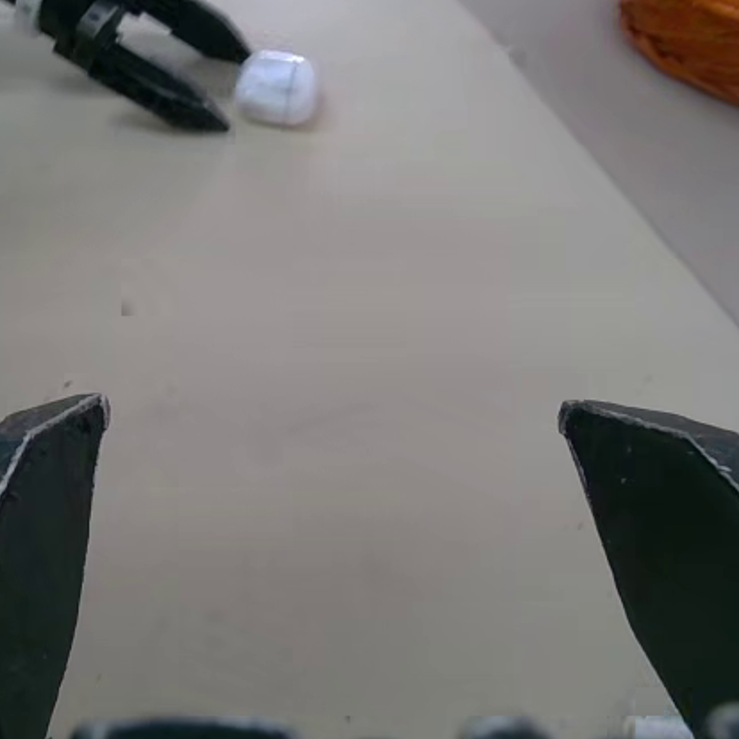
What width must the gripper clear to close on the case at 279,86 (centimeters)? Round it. The real width of the case at 279,86 is roughly 4 cm.
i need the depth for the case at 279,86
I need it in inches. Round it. The estimated depth of the case at 279,86 from the camera is 14 in.
